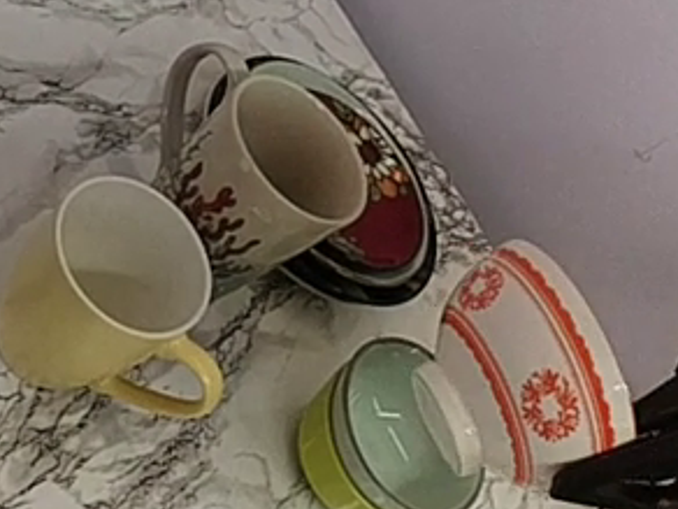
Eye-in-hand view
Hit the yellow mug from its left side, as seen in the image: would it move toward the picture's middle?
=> yes
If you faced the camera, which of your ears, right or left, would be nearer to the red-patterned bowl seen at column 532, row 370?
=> left
